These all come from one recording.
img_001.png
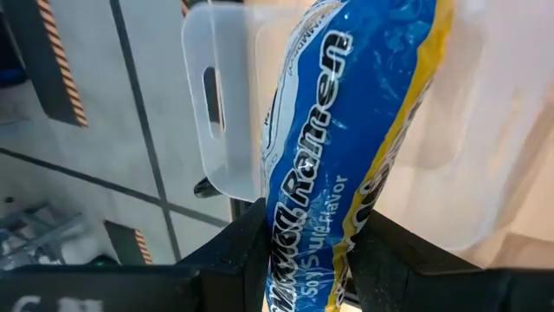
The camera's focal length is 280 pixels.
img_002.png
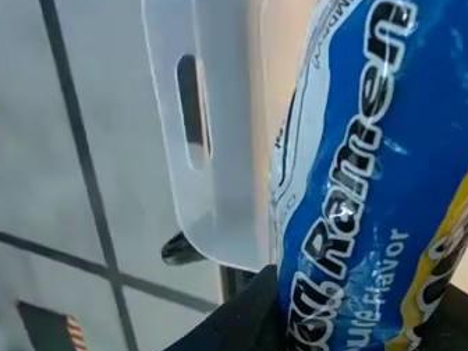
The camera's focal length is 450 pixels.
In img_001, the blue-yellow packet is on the right.
